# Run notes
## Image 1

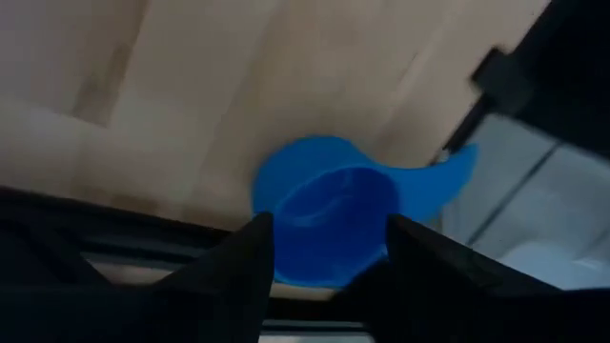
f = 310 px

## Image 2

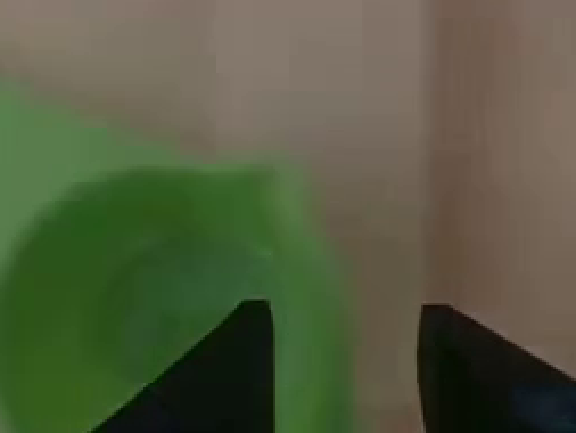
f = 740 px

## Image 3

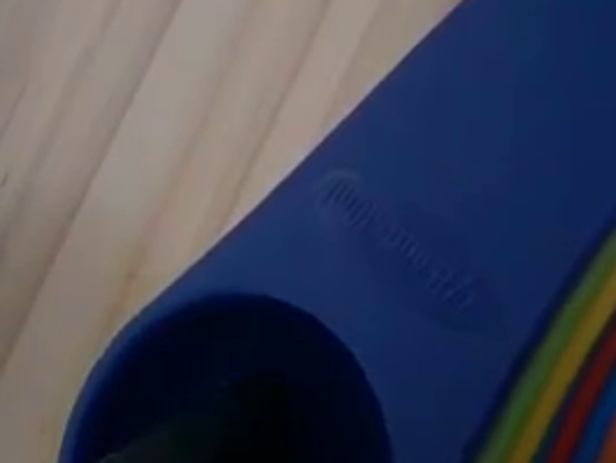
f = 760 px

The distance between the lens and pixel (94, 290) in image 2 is 5.5 inches.
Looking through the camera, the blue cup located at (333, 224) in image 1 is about 7.9 inches away.
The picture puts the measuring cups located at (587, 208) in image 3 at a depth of 3.0 inches.
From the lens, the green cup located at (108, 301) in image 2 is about 5.5 inches away.
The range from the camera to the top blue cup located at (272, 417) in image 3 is 3.7 inches.
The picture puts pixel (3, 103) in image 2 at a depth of 5.3 inches.
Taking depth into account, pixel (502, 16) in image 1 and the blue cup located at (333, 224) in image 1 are 6.6 inches apart.
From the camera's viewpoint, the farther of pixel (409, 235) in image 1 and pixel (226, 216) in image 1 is pixel (226, 216) in image 1.
